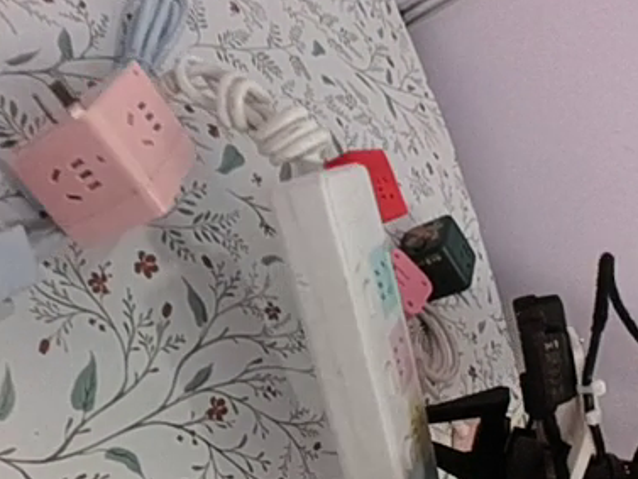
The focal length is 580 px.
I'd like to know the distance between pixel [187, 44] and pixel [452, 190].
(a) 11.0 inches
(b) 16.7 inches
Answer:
(b)
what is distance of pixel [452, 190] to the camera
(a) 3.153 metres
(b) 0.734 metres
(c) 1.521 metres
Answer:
(b)
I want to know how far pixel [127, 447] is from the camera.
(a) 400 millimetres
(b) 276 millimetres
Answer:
(b)
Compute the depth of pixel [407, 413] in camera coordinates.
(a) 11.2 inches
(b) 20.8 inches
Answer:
(a)
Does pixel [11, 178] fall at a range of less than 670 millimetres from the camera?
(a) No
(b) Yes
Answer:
(b)
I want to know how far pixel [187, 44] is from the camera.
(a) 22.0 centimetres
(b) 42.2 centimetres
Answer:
(b)
